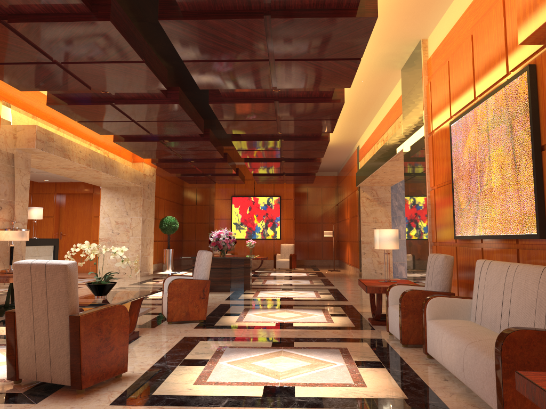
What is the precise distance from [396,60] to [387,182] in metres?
5.84

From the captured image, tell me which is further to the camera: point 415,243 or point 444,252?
point 415,243

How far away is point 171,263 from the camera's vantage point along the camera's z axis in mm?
16439

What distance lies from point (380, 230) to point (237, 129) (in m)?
3.93

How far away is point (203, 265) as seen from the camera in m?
6.55

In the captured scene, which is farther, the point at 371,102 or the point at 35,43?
the point at 371,102

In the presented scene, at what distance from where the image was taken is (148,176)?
1509 cm

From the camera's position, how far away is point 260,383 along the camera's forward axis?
3698mm

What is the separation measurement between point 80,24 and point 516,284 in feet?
15.2

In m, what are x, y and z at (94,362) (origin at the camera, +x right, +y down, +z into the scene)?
(-1.33, 1.32, 3.52)

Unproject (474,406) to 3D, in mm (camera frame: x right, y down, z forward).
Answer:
(1362, 1497, 3196)

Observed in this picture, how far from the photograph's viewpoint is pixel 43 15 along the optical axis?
15.5 ft

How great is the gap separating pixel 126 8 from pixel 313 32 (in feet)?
9.19

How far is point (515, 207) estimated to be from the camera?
4199 mm

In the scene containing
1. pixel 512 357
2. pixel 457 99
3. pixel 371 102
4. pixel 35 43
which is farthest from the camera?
pixel 371 102

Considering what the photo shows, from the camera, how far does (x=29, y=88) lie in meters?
6.78

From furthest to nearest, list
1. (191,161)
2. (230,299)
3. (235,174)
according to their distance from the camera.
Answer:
(235,174)
(191,161)
(230,299)

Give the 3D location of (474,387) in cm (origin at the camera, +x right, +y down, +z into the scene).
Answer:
(138, 139, 324)

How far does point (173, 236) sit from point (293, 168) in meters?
7.45

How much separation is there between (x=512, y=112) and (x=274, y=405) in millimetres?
3208

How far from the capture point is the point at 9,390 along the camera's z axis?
138 inches

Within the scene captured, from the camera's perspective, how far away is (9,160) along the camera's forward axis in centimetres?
824

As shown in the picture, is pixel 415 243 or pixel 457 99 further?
pixel 415 243
